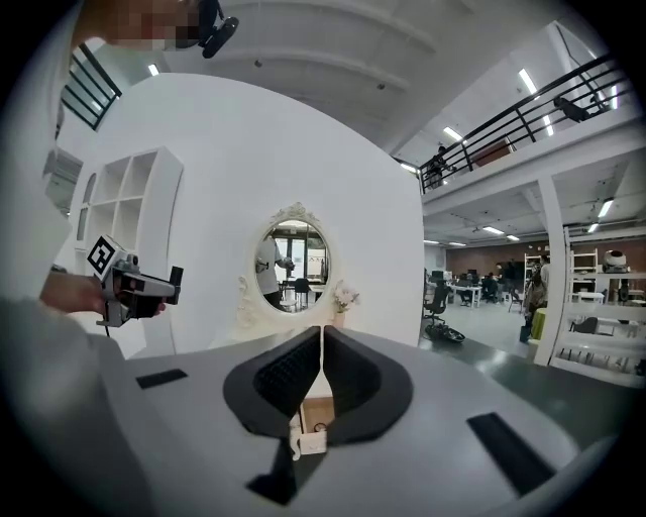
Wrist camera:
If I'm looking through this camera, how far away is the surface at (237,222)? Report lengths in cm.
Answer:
approximately 82.3cm
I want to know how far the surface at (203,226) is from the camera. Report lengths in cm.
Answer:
approximately 78.4cm
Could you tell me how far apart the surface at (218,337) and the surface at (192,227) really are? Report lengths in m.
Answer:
approximately 0.701m
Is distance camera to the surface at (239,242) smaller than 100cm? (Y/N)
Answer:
Y
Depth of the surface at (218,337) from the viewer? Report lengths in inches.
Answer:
approximately 30.1in
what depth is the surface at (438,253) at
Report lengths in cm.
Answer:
approximately 568.3cm
